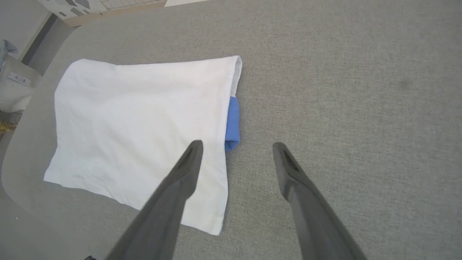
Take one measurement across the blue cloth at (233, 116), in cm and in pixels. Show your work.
Physical span ≈ 6.4 cm
Edges: (231, 149), (235, 97)
Span in pixels = √((235 − 231)² + (149 − 97)²) = 52 px
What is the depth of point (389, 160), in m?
0.166
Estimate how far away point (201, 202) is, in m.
0.204
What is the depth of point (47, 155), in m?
0.335
